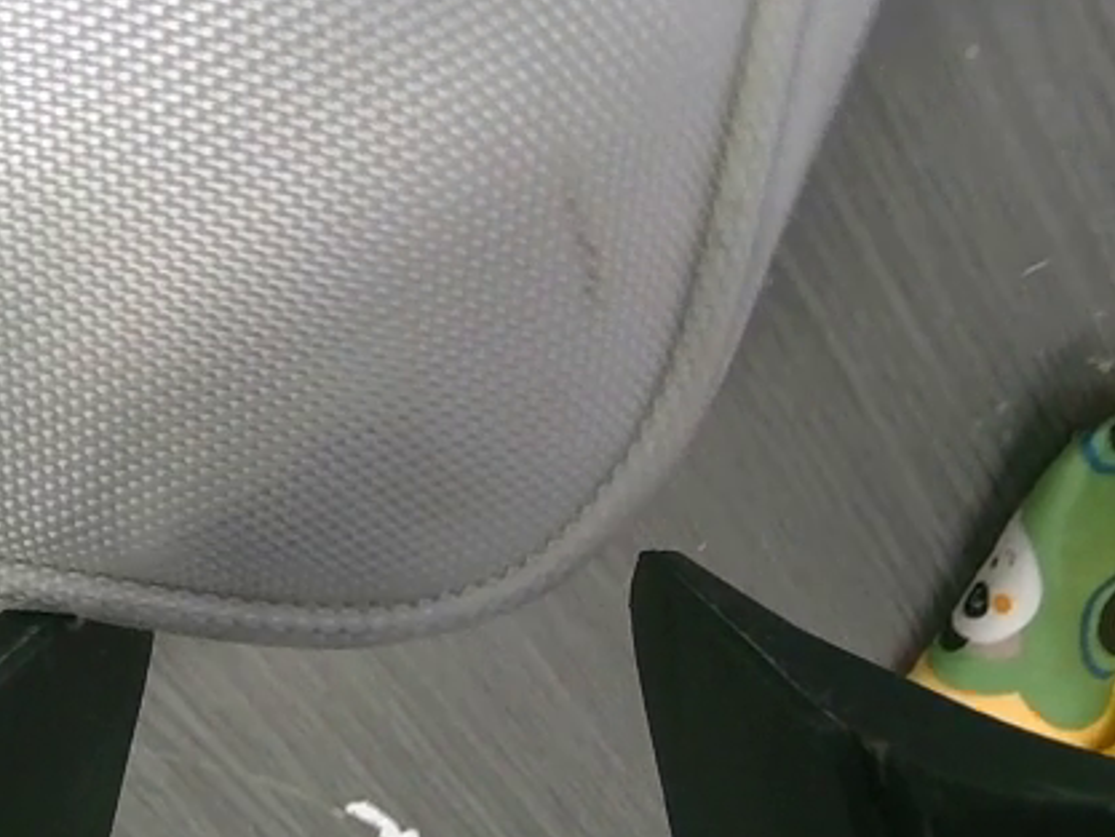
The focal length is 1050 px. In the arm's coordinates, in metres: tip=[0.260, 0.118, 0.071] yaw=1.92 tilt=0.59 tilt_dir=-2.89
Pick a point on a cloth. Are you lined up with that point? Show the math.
Cloth: at (1110, 621)
Where the gripper would land: (390, 571)
Gap right in the picture: about 0.144 m
Gap up in the picture: about -0.033 m
Picture right, in the arm's axes = (cos(yaw), sin(yaw)) = (cos(1.92), sin(1.92)) = (-0.342, 0.940)
Picture up, in the arm's axes = (-sin(yaw), cos(yaw)) = (-0.940, -0.342)
Move = gap right * picture right + gap up * picture up = 0.144 * (-0.342, 0.940) + (-0.033) * (-0.940, -0.342) = (-0.018, 0.147) m
Goal = tip + move = (0.260, 0.118) + (-0.018, 0.147) = (0.242, 0.265) m
Length of the move = sqrt((-0.018)^2 + 0.147^2) = 0.148 m
Lined up (within 0.02 m)? 0.148 >= 0.02, so no
